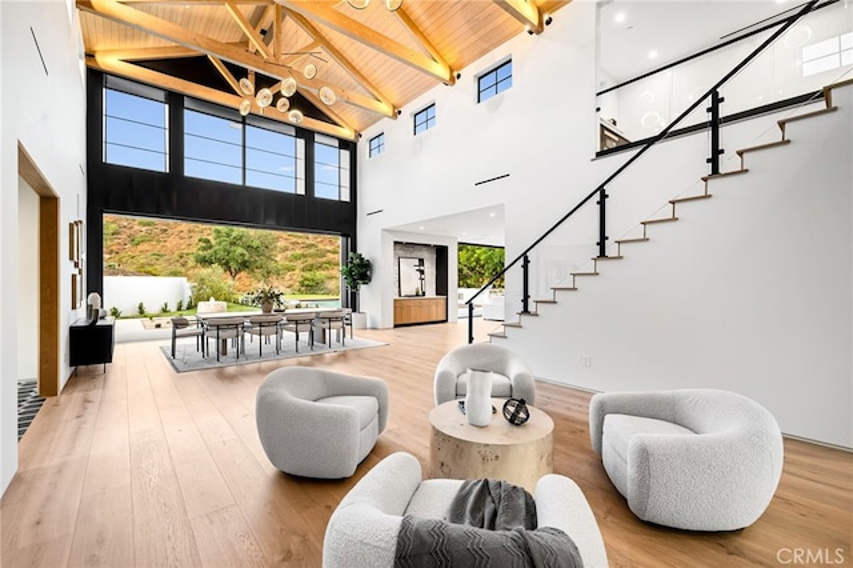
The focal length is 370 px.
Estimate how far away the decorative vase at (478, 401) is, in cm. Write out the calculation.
Edge pixels: (478, 369), (478, 427)
Real span ≈ 34.5 cm
Apparent span = 427 - 369 = 58 px
Depth = focal length × real span / apparent span = 370 × 34.5 / 58 = 220.1 cm
